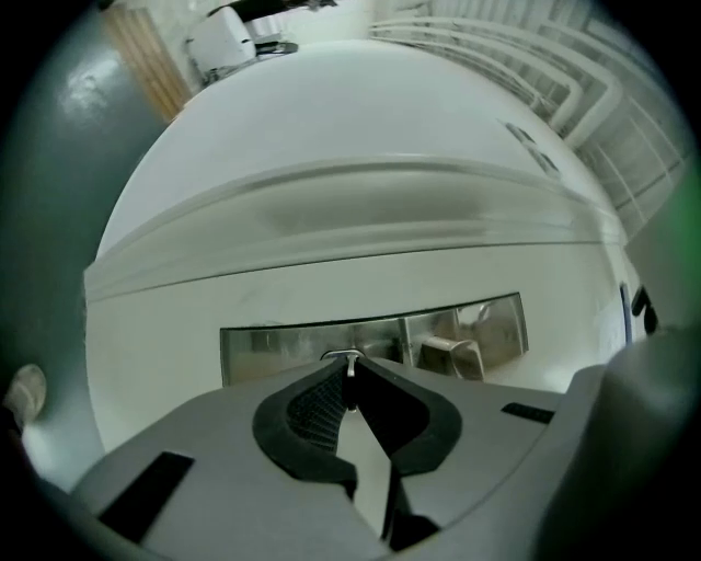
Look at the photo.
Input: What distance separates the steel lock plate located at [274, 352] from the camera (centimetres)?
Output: Approximately 13.1 centimetres.
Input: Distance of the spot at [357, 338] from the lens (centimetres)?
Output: It's 13.2 centimetres away.
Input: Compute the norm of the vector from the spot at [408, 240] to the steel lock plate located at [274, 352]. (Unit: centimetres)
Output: ~16.2 centimetres
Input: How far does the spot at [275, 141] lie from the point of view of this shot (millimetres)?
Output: Approximately 193 millimetres.
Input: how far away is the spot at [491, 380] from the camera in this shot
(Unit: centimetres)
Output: Its depth is about 12.1 centimetres.
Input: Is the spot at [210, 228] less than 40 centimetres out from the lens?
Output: Yes
